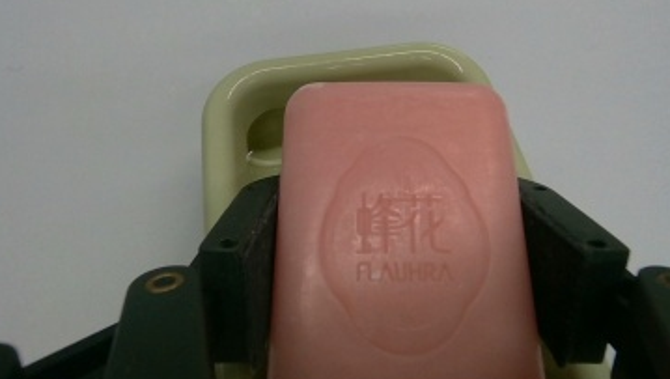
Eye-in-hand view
the pink soap bar located at (400, 238) distance from viewpoint ... 7.1 centimetres.
camera range to the pale green soap dish located at (232, 116) ... 11.6 centimetres.
the surface at (585, 124) distance from lens ... 15.0 centimetres.
Euclidean distance the pink soap bar located at (400, 238) to the pale green soap dish located at (232, 116) ... 6.7 centimetres.
the surface at (258, 142) z-depth ... 12.7 centimetres.
the surface at (527, 68) camera range ... 16.1 centimetres.
the surface at (308, 357)/the surface at (97, 292) closer to camera ... The surface at (308, 357).
camera-to-surface at (84, 213) distance ... 13.6 centimetres.
